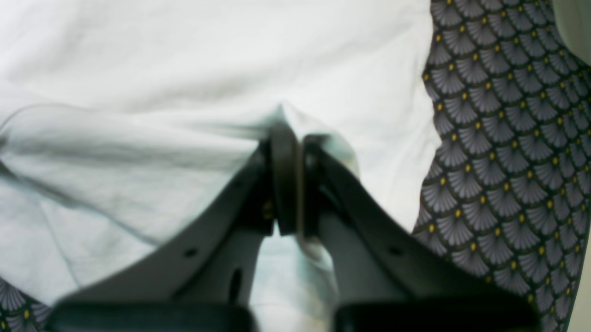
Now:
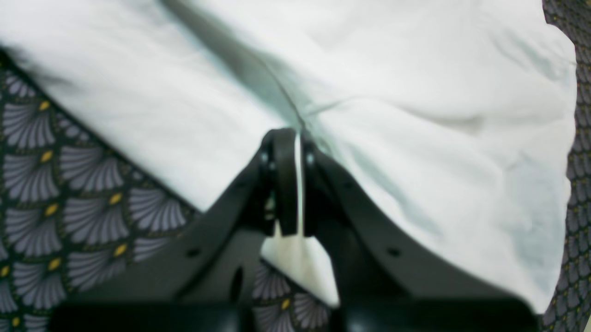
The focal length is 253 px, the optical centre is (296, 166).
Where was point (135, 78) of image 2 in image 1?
out of view
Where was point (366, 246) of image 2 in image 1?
on the gripper
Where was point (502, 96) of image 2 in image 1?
[302, 38]
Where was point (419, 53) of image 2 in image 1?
[177, 31]
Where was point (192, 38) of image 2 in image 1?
out of view
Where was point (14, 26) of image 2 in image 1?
out of view
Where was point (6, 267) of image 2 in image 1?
out of view
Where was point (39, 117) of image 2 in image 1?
out of view
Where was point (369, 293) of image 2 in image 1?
on the gripper
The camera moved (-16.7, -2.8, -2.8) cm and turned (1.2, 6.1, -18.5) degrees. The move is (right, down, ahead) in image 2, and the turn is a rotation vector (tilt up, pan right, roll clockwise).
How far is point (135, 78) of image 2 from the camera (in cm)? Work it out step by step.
Same point in image 1: out of view, so can't triangulate
Estimated depth: about 13.3 cm
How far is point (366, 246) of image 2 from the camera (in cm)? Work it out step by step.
Same point in image 1: it moves with the camera, so can't triangulate
Estimated depth: about 6.1 cm
